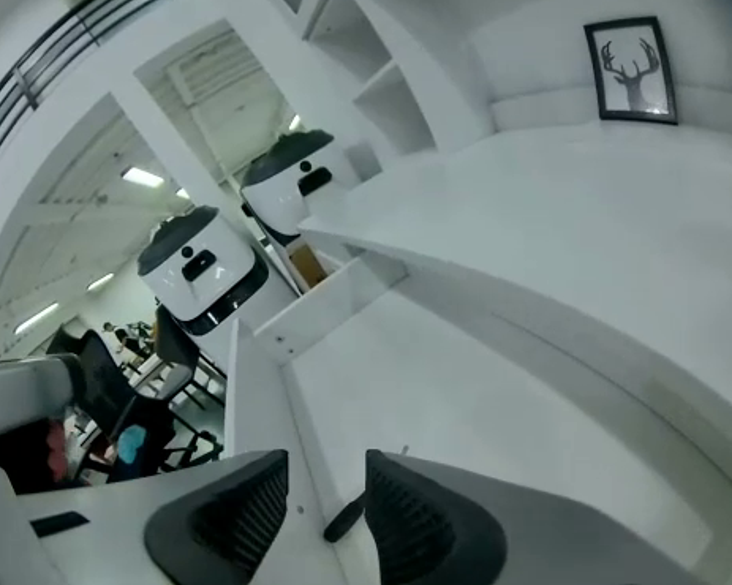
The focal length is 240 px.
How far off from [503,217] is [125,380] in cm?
149.6

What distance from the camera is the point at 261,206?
1.103m

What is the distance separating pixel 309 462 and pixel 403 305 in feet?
0.882

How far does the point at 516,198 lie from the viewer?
0.787 feet

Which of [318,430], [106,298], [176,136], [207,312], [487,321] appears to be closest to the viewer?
[318,430]

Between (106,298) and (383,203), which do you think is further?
(106,298)

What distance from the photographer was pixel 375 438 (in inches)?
8.84

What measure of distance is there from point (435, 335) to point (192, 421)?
230.0cm

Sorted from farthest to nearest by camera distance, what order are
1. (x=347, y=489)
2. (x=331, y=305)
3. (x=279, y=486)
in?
1. (x=331, y=305)
2. (x=347, y=489)
3. (x=279, y=486)

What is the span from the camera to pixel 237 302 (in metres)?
1.078

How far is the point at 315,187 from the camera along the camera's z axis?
1.110 meters

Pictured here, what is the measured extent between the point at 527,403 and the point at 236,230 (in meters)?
1.348

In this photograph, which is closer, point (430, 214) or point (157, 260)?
point (430, 214)

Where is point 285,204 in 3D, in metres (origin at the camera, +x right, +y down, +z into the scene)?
(-0.367, -0.423, 1.078)

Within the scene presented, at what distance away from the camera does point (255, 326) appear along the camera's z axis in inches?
45.21

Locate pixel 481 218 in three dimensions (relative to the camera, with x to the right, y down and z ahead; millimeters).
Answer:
(115, -75, 233)

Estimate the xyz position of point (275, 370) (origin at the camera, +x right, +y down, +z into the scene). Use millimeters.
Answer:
(-147, 127, 359)

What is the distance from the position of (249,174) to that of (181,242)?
46.1 centimetres

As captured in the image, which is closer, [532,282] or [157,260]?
[532,282]

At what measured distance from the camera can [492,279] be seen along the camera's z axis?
0.159 meters

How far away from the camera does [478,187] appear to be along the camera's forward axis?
1.020 ft

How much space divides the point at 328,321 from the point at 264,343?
0.116 meters

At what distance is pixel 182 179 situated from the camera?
54.73 inches
